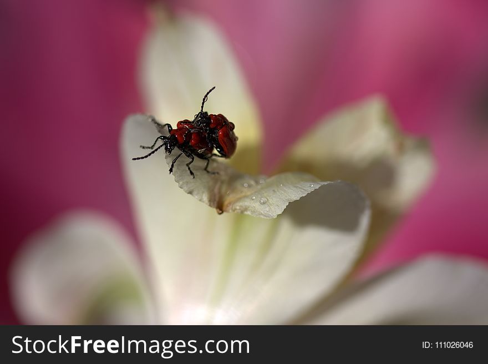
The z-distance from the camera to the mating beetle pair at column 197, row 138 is 4.0 inches.
